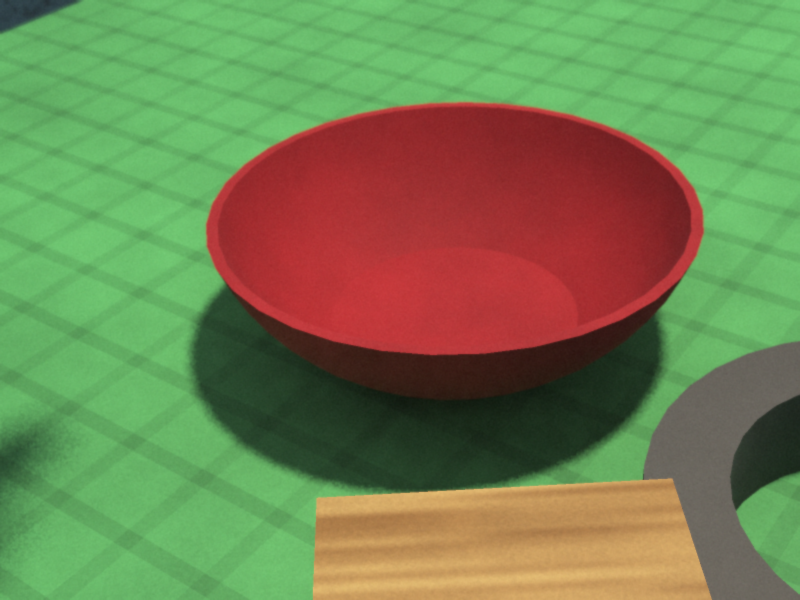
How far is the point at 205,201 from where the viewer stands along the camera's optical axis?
0.38 metres

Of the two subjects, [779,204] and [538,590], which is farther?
[779,204]

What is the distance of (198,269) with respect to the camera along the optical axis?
349 millimetres

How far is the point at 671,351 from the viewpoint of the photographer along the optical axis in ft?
1.00

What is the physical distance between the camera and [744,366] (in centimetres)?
26.0

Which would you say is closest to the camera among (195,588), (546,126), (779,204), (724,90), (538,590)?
(538,590)

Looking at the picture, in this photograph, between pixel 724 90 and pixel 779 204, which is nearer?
pixel 779 204

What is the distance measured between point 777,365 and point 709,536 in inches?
2.26

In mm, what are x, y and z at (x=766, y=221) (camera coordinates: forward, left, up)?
(357, -113, 24)

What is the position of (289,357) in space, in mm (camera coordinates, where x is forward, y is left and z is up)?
(310, 30, -15)

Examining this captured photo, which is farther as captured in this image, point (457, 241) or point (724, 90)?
point (724, 90)

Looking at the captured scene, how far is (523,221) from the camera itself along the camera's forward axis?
1.124 ft

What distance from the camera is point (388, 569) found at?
0.18 m

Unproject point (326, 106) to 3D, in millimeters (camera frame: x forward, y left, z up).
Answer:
(440, 28, 73)

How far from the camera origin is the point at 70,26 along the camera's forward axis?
0.52 meters

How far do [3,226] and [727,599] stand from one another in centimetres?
26.3

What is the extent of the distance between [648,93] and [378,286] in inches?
6.46

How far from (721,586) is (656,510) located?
0.03m

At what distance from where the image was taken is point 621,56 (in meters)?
0.47

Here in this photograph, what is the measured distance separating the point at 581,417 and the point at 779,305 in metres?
0.07

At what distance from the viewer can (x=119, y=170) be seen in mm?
404

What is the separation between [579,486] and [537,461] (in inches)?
3.17

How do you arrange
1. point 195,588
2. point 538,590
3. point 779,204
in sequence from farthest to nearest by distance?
point 779,204, point 195,588, point 538,590
